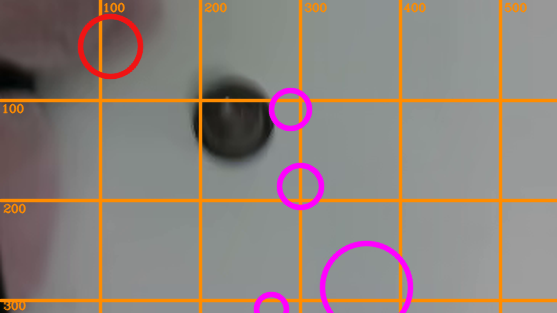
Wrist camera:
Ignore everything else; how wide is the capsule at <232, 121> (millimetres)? 35 mm.
